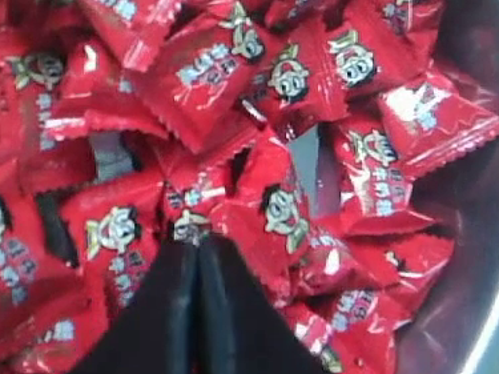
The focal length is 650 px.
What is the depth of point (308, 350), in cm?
8.0
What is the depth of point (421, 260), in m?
0.176
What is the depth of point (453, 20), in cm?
19.6
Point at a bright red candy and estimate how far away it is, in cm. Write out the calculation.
Location: (433, 125)
Edge pixels: (390, 141), (470, 101)
Size in the image = sqrt((470 - 390)^2 + (141 - 101)^2) = 89 px
Real size: about 2.4 cm
Depth = focal length * real size / size in the image = 650 * 2.4 / 89 = 17.5 cm
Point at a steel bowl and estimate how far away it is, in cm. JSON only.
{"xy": [489, 194], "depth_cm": 17.9}
